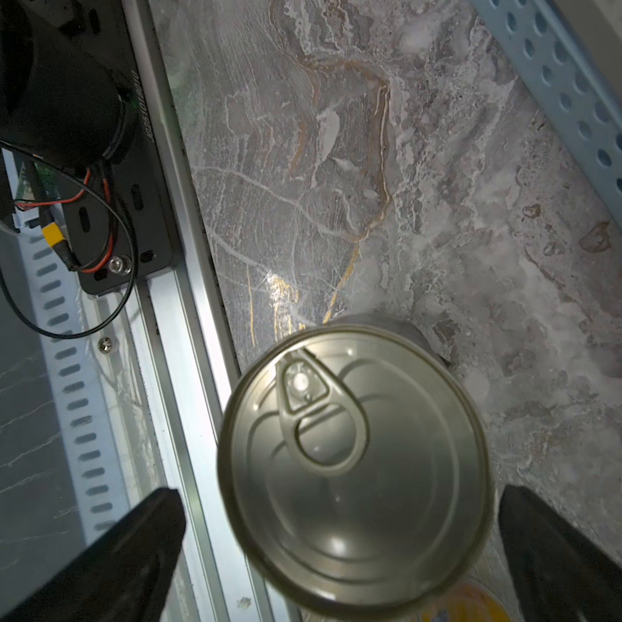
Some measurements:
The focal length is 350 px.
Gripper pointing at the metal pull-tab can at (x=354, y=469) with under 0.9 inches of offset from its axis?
Yes
